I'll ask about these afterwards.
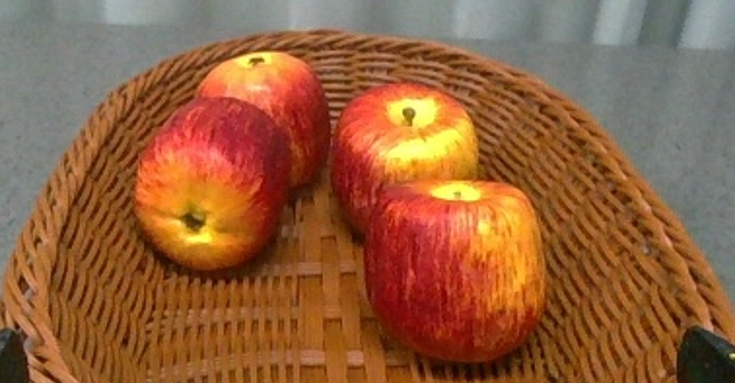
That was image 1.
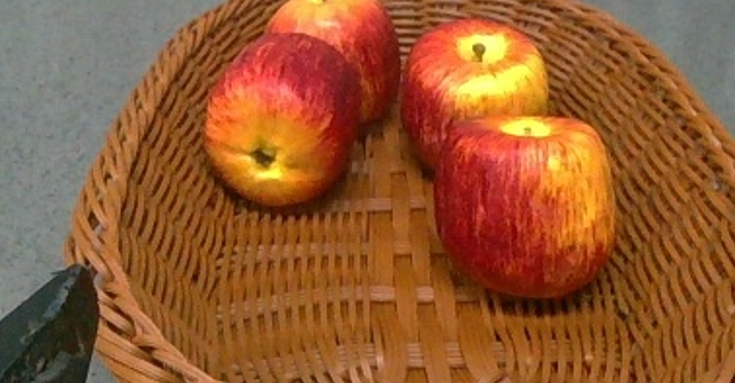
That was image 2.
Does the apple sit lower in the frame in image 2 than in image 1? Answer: No
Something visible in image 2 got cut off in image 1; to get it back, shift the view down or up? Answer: Down
